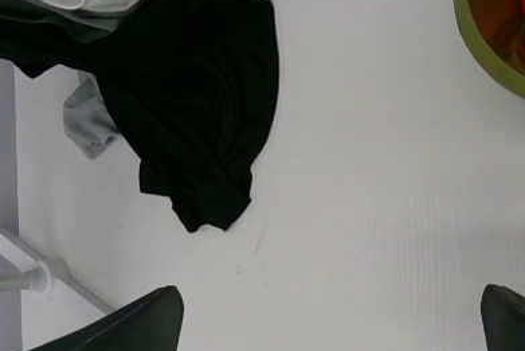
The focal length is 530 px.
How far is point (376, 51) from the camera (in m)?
0.472
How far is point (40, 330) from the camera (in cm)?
78.7
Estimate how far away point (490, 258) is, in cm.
41.8
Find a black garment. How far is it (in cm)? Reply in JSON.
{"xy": [188, 67], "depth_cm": 56.2}
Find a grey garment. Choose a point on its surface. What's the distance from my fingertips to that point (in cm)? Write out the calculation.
Where the fingertips would meet: at (329, 297), depth ≈ 14.9 cm
Grey garment: at (89, 127), depth ≈ 67.8 cm
Ahead = object depth − fingertip depth = 67.8 − 14.9 = 52.9 cm
Right of the fingertips ≈ -31.8 cm
Down from the fingertips ≈ -15.9 cm
Total distance = √(ahead² + right² + down²) = √(52.9² + (-31.8)² + (-15.9)²) = 63.7 cm
